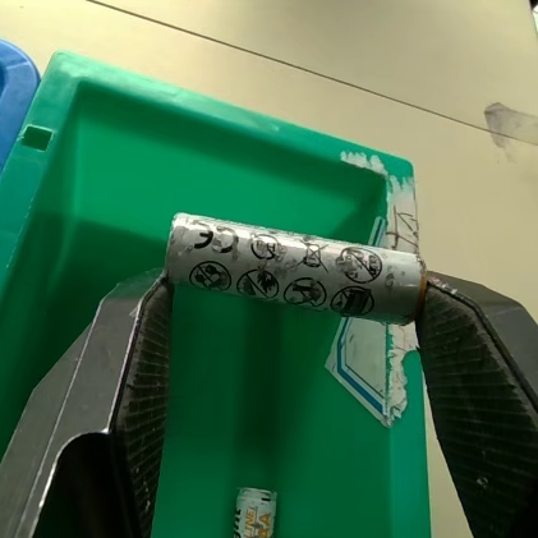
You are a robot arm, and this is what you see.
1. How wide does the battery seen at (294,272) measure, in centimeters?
1.3 centimeters
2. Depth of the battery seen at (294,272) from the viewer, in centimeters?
9.5 centimeters
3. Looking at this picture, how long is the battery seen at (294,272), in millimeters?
49 millimeters
